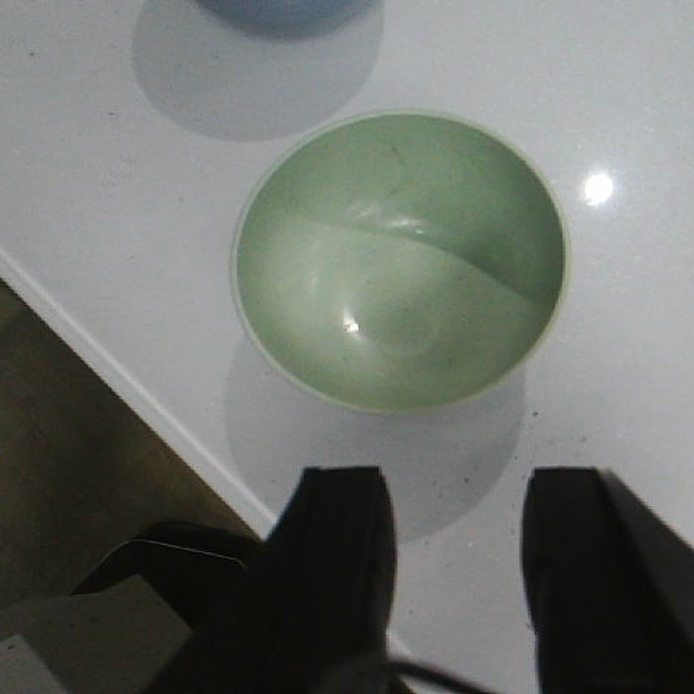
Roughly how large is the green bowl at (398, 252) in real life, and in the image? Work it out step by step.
True size ≈ 12.8 cm
Edge pixels: (233, 262), (564, 262)
Size in pixels = 564 - 233 = 331 px
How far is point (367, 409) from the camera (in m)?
0.256
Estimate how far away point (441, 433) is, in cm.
31.5
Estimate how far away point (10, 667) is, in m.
0.606
